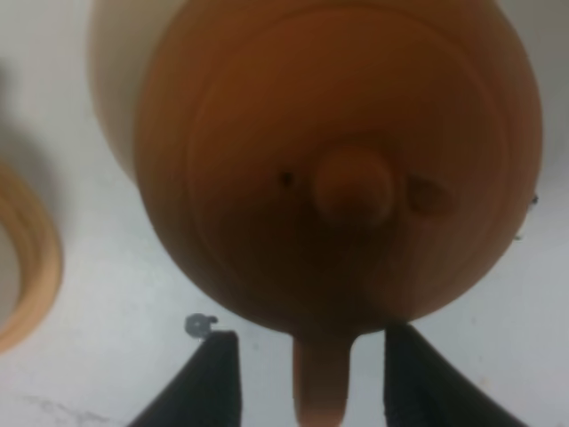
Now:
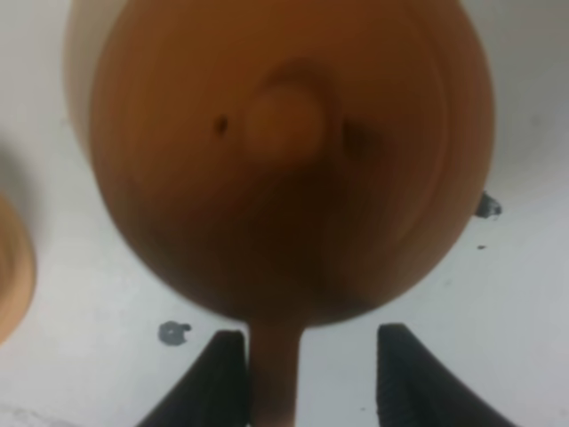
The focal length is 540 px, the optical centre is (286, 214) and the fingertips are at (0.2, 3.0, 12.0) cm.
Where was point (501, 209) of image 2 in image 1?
[537, 200]
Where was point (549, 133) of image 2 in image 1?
out of view
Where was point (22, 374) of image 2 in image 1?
[49, 367]
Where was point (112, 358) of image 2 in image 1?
[138, 351]
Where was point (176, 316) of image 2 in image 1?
[202, 309]
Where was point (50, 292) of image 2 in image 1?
[76, 284]
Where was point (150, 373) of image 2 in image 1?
[176, 366]
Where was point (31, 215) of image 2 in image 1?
[58, 208]
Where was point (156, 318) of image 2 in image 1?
[182, 311]
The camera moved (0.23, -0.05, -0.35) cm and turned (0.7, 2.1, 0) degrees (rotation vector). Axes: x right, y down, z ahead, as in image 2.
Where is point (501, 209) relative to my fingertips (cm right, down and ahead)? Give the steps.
Same point in image 1: (537, 200)
Lens distortion: small, but the parallax is too slight for a reliable depth
Depth ≈ 17.3 cm
Right of the camera = (x − centre x) × depth ÷ focal length = (501 − 286) × 17.3 ÷ 540 = 6.9 cm
Down from the camera = (y − centre y) × depth ÷ focal length = (209 − 214) × 17.3 ÷ 540 = -0.2 cm
From the fingertips = (right, down, depth) − fingertips = (6.9, -0.2, 17.3) − (0.2, 3.0, 12.0) = (6.7, -3.2, 5.3) cm
If I closed now, would that point be between the fingertips? no
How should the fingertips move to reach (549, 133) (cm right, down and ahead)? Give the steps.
Same point in image 1: out of view, so can't triangulate
Depth ≈ 16.7 cm
Right of the camera = (x − centre x) × depth ÷ focal length = (549 − 286) × 16.7 ÷ 540 = 8.1 cm
Down from the camera = (y − centre y) × depth ÷ focal length = (133 − 214) × 16.7 ÷ 540 = -2.5 cm
From the fingertips = (right, down, depth) − fingertips = (8.1, -2.5, 16.7) − (0.2, 3.0, 12.0) = (7.9, -5.5, 4.7) cm
If I closed now, would that point be between the fingertips? no
